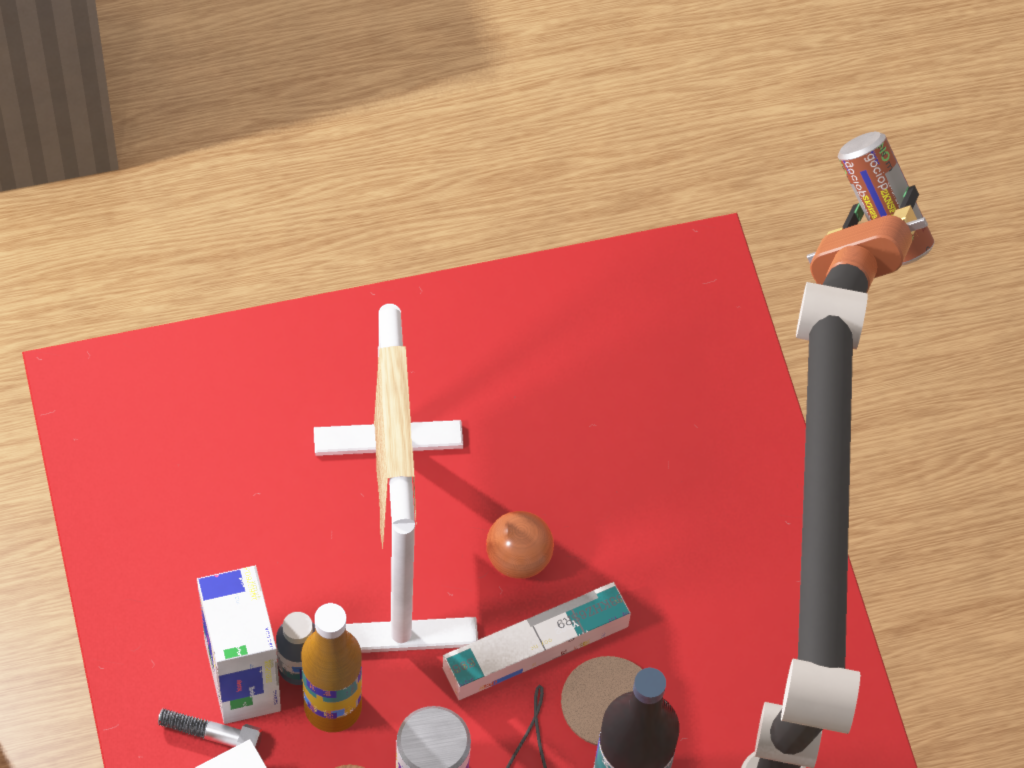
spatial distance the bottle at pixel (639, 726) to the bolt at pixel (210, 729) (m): 0.5
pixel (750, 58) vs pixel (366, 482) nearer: pixel (366, 482)
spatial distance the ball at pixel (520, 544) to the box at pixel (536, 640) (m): 0.1
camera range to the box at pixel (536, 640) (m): 3.2
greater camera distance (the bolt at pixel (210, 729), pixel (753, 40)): pixel (753, 40)
